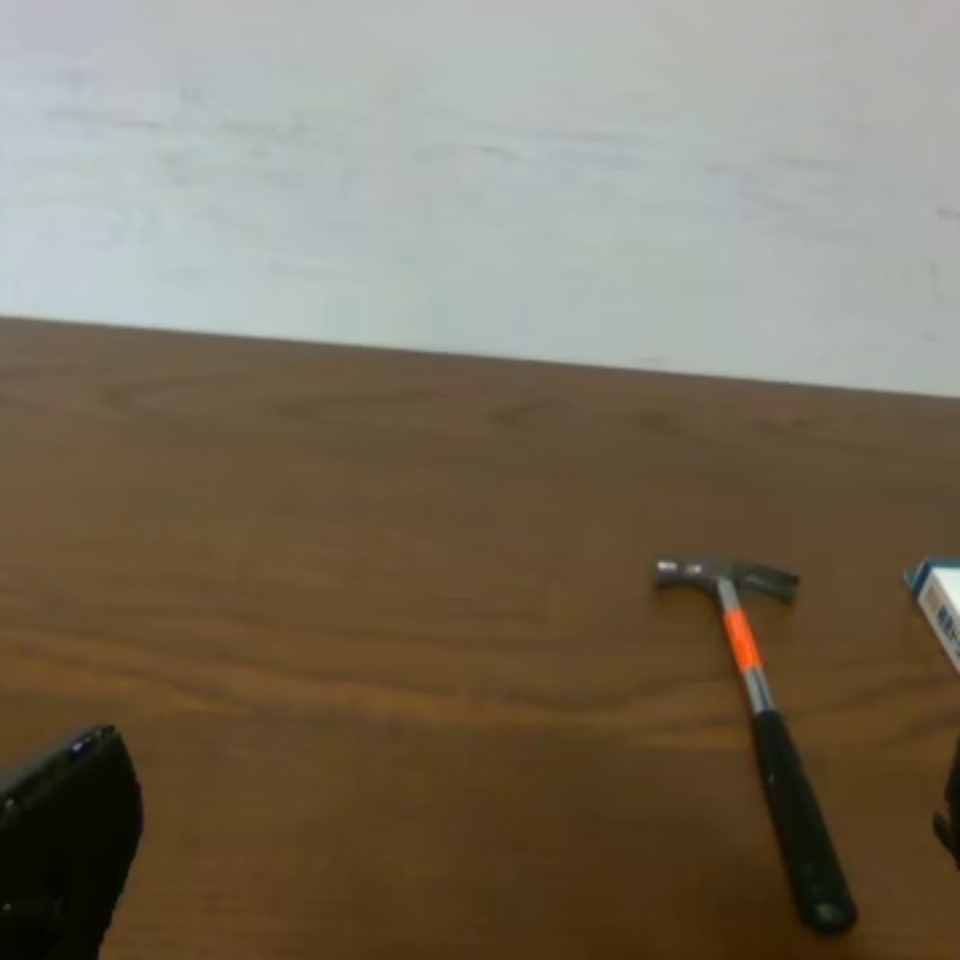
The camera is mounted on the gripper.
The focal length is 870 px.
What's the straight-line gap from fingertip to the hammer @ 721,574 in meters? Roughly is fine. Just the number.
0.33
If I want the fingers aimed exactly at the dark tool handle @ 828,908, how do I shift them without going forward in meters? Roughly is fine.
right: 0.09 and down: 0.16
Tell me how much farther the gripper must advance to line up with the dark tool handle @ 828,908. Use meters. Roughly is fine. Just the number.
0.11
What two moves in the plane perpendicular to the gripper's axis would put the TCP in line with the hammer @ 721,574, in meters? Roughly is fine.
right: 0.09 and down: 0.14
